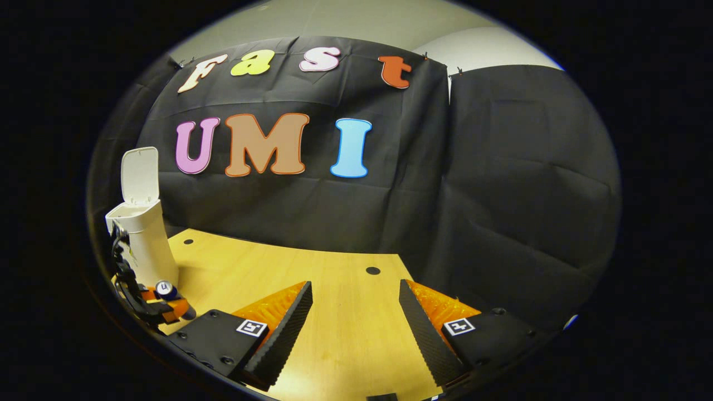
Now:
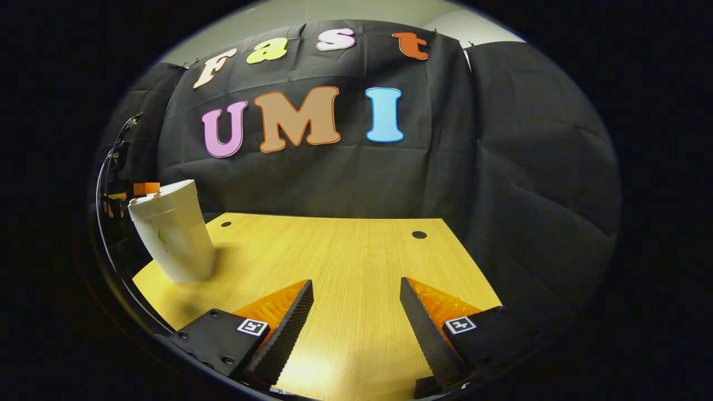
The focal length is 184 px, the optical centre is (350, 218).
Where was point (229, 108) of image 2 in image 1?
[203, 123]
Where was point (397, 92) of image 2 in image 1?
[368, 125]
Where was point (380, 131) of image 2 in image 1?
[344, 166]
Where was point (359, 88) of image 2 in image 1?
[330, 117]
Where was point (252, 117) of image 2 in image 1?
[221, 137]
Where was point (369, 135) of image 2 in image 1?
[332, 168]
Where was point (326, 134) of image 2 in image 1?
[290, 164]
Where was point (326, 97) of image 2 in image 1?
[295, 124]
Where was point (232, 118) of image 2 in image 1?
[203, 135]
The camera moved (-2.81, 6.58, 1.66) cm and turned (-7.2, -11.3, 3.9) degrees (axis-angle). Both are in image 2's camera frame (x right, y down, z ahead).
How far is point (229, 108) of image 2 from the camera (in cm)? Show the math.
Same point in image 1: (203, 123)
Lens distortion: too large to triangulate
Estimated depth ≈ 57.8 cm
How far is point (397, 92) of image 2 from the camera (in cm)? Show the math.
Same point in image 1: (368, 125)
Lens distortion: too large to triangulate
Estimated depth ≈ 59.2 cm
